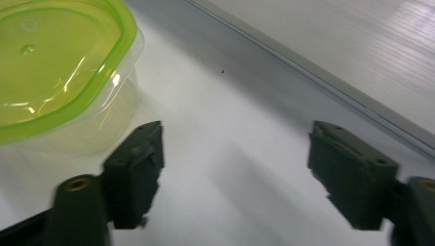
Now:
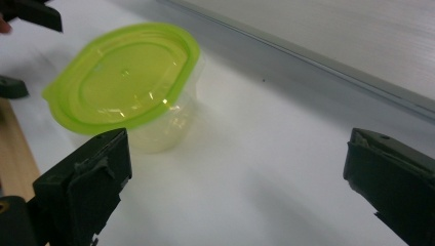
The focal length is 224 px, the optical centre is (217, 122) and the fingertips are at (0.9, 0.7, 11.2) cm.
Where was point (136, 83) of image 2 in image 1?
[48, 66]
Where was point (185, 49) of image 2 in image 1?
[116, 20]
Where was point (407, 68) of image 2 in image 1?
[375, 74]
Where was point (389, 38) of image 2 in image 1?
[360, 37]
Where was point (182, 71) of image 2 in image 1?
[113, 49]
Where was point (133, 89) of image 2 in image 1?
[44, 74]
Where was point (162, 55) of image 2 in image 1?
[84, 27]
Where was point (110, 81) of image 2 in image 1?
[5, 60]
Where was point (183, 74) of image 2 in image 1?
[116, 54]
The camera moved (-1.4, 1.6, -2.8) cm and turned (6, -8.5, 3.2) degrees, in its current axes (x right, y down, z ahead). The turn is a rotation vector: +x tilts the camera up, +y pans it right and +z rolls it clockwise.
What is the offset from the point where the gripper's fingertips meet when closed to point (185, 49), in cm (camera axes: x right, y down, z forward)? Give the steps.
Same point in image 1: (116, 20)
Lens distortion: small
Corrected for the turn = (116, 20) rotated by (-6, 8.5, -3.2) degrees = (152, 56)
Disparity in x = 152 − 185 = -33 px
Pixels from centre = 152 − 217 = -65 px
Depth = (focal length × move right − pixels from centre × move ahead) ÷ disparity = (224 × (-1.4) − (-65) × (-2.8)) ÷ (-33) = (-313.6 − 182) ÷ (-33) = -495.6 ÷ (-33) = 15.0 cm
Right of the camera = (x − centre x) × depth ÷ focal length = (185 − 217) × 15.0 ÷ 224 = -2.1 cm
Down from the camera = (y − centre y) × depth ÷ focal length = (49 − 122) × 15.0 ÷ 224 = -4.9 cm
Offset = (right, down, depth) − fingertips = (-2.1, -4.9, 15.0) − (0.9, 0.7, 11.2) = (-3.0, -5.6, 3.8) cm
Between the fingers? no
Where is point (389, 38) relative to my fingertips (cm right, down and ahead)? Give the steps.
Same point in image 1: (360, 37)
Lens distortion: small
Corrected for the turn = (360, 37) rotated by (-6, 8.5, -3.2) degrees = (400, 46)
Disparity in x = 400 − 389 = 11 px
Pixels from centre = 400 − 217 = 183 px
Depth = (focal length × move right − pixels from centre × move ahead) ÷ disparity = (224 × (-1.4) − 183 × (-2.8)) ÷ 11 = (-313.6 − (-512.4)) ÷ 11 = 198.8 ÷ 11 = 18.1 cm
Right of the camera ≈ 14.1 cm
Down from the camera ≈ -6.9 cm
Offset = (right, down, depth) − fingertips = (14.1, -6.9, 18.1) − (0.9, 0.7, 11.2) = (13.2, -7.6, 6.9) cm
Between the fingers? no
